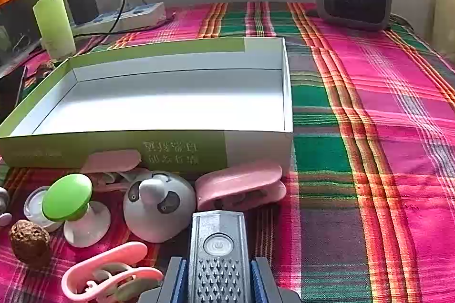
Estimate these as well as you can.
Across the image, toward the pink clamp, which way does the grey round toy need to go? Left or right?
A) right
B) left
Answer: A
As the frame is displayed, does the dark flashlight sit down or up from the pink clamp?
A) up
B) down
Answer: B
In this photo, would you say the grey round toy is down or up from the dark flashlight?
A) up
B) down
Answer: A
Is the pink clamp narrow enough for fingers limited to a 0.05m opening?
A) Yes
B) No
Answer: A
